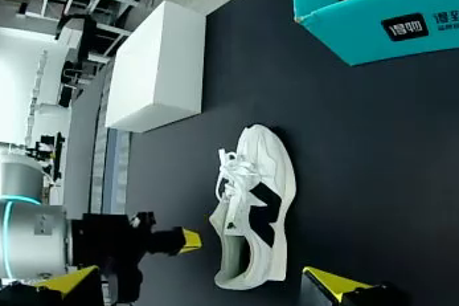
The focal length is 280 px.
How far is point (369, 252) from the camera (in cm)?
34.1
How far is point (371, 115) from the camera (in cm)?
35.6
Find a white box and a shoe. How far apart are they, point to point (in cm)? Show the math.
White box: at (158, 76), depth ≈ 62.7 cm
Shoe: at (254, 188), depth ≈ 49.6 cm
Difference in the image plane ≈ 32.5 cm
Depth difference = 62.7 − 49.6 = 13.1 cm
Straight-line distance = √(difference in the image plane² + depth difference²) = √(32.5² + 13.1²) = 35.0 cm
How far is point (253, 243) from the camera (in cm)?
42.4
